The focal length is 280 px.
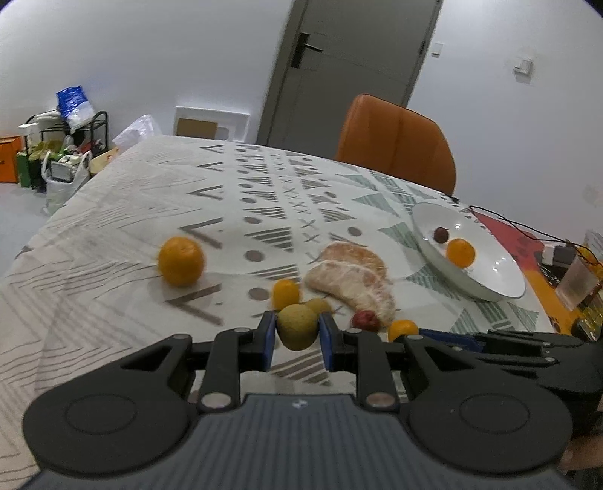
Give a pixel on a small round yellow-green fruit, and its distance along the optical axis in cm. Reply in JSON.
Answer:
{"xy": [297, 326], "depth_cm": 13.4}

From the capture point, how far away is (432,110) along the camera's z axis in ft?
4.53

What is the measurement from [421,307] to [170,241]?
9.71 inches

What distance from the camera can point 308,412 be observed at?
5.5 centimetres

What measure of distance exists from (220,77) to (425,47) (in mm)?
1330

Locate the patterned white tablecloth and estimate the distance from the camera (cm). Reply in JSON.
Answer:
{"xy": [124, 241], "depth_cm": 22.5}

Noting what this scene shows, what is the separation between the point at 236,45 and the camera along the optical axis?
4.135ft

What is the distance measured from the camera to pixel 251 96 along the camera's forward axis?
4.843 feet

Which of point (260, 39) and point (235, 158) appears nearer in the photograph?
point (235, 158)

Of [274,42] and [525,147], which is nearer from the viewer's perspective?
[525,147]

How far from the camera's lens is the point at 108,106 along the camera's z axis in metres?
1.29

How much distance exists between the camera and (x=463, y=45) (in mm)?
1042

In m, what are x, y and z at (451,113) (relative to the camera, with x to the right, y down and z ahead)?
(0.828, -0.754, 1.228)

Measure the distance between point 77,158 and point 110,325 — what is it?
5.121 feet

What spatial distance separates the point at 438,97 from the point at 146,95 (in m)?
1.75

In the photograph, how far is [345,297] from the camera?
24.6 centimetres

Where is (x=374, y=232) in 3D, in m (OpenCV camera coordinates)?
(0.097, -0.025, 0.353)

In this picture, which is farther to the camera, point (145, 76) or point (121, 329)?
point (145, 76)

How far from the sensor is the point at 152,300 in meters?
0.19
